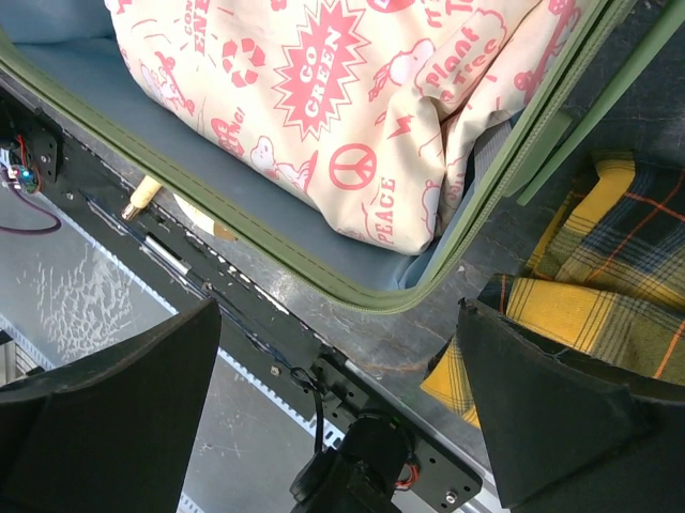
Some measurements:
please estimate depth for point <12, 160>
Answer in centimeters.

about 57.8 centimetres

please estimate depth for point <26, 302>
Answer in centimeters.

about 71.0 centimetres

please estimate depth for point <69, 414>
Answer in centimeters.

about 6.7 centimetres

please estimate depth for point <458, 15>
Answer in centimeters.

about 19.0 centimetres

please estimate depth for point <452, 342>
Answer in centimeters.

about 31.5 centimetres

